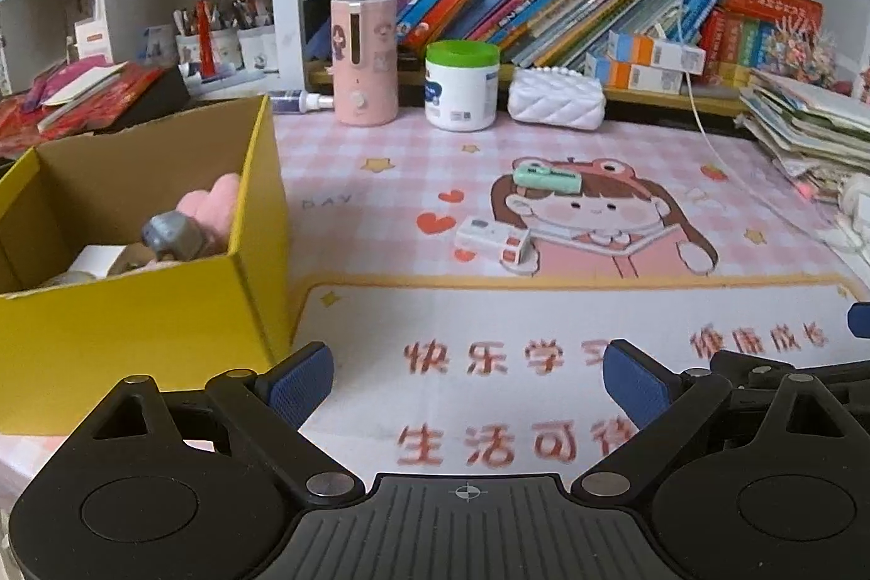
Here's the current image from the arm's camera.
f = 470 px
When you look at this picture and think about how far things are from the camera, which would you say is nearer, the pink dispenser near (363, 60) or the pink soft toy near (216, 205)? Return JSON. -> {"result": "pink soft toy"}
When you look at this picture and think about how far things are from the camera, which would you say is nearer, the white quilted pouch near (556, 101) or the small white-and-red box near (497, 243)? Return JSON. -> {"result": "small white-and-red box"}
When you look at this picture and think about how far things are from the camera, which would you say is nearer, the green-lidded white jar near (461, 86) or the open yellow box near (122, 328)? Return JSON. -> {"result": "open yellow box"}
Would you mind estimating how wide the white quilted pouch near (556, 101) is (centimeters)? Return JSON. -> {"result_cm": 12.5}
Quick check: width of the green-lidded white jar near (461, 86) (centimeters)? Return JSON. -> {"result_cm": 9.2}
